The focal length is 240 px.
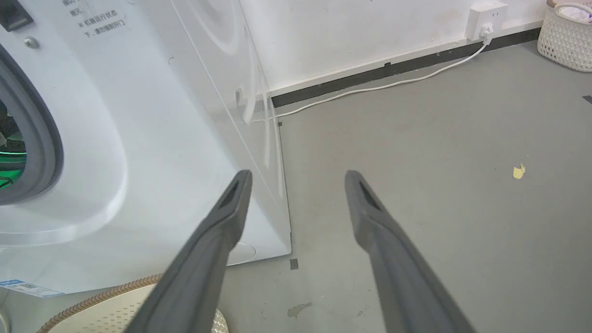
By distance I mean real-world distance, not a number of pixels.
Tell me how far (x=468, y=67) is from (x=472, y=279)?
0.67 metres

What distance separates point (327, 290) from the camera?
43.5 cm

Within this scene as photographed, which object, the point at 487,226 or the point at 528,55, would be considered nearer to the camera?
the point at 487,226

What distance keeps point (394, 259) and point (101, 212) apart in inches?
15.03

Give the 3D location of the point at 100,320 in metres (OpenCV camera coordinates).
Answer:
(-0.326, 0.257, 0.371)

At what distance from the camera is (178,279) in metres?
0.06

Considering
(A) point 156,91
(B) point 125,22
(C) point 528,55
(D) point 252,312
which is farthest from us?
(C) point 528,55

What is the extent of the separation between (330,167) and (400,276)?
0.56 m

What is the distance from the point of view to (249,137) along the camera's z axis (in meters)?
0.34

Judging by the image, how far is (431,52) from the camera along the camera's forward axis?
2.441 ft

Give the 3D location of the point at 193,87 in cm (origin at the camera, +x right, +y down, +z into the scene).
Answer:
(-8.4, -6.6, 19.0)

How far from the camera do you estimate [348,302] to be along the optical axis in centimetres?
41.6

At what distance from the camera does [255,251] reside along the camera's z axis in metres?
0.43

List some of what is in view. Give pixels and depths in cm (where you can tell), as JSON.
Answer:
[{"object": "blue-and-white sticker", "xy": [19, 288]}, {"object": "white woven basket", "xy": [568, 36]}, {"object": "white cord", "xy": [369, 89]}, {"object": "yellow scrap", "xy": [519, 172], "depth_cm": 49.8}, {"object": "wall socket", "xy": [487, 14], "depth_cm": 67.0}]

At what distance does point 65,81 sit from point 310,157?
1.739ft

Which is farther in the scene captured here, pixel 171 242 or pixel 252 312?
pixel 252 312

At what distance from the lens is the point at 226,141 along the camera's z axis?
23.8cm

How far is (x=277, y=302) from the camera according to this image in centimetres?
43.8
